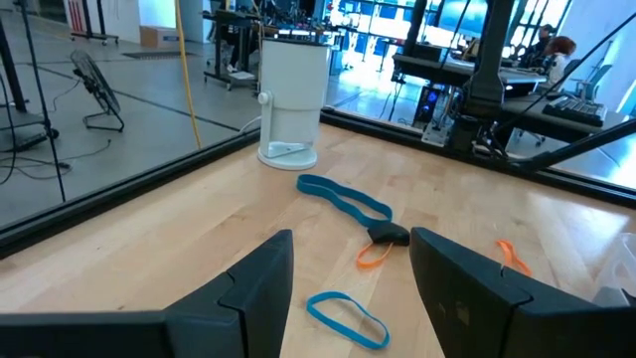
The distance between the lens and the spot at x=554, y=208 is 22.0 in.
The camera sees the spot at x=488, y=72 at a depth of 25.4 in.
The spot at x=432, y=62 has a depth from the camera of 50.2 in.
